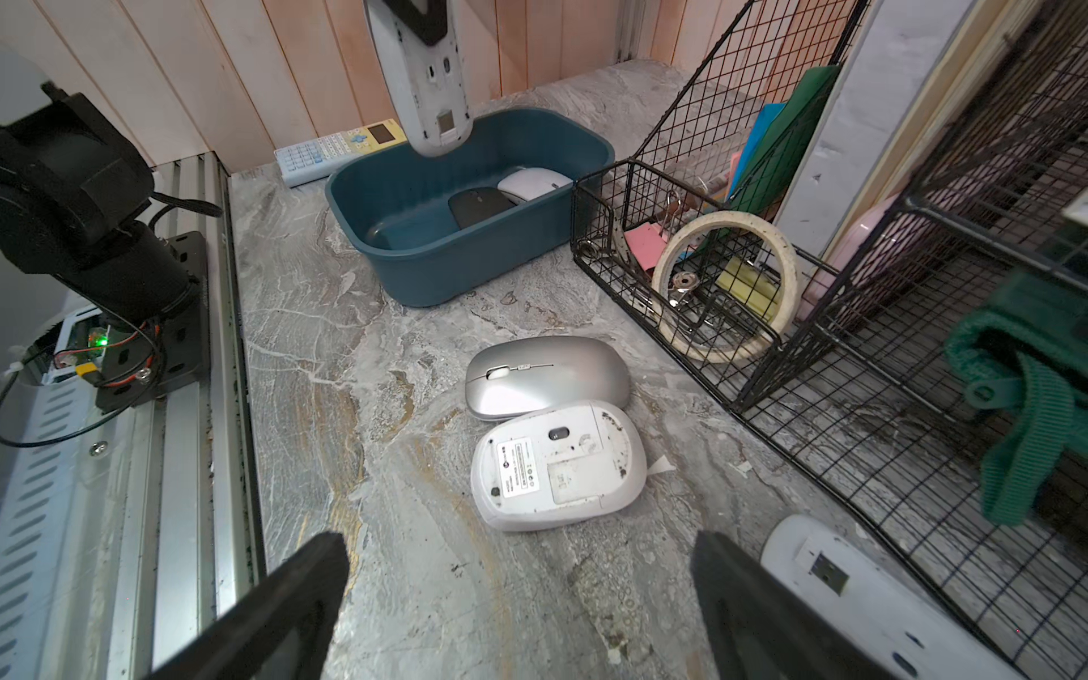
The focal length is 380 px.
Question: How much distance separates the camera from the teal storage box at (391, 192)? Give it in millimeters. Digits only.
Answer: 385

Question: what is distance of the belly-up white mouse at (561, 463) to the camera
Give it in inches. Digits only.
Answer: 8.2

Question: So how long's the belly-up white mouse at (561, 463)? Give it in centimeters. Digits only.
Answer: 9.6

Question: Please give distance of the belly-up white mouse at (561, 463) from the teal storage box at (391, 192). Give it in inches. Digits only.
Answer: 12.1

